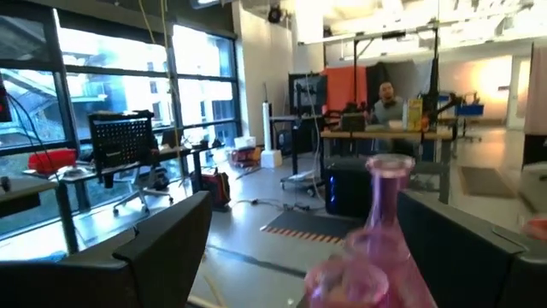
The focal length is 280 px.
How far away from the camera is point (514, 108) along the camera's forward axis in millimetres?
4633

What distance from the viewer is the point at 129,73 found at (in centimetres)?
368.1

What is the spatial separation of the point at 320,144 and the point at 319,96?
2.107ft

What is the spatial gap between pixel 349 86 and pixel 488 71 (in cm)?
304.9

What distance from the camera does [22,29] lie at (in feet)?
9.167

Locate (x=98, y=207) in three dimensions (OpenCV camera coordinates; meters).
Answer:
(-2.142, 0.635, 3.249)

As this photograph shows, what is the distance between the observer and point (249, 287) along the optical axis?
6.113ft

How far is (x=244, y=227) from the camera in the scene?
9.049ft

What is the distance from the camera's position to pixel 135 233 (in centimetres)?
6.8

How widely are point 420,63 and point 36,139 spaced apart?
15.272 ft

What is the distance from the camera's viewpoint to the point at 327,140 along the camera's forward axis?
10.293 ft

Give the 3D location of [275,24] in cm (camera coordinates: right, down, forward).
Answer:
(-7.5, -263.1, 560.4)

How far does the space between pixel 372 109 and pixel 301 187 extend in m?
1.356

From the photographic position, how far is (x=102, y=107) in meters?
3.447

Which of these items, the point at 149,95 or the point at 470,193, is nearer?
the point at 470,193

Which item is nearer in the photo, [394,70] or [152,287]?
[152,287]

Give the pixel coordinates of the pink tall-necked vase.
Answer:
[375, 235]

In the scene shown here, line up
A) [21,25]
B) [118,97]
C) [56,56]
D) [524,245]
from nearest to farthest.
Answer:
[524,245]
[21,25]
[56,56]
[118,97]
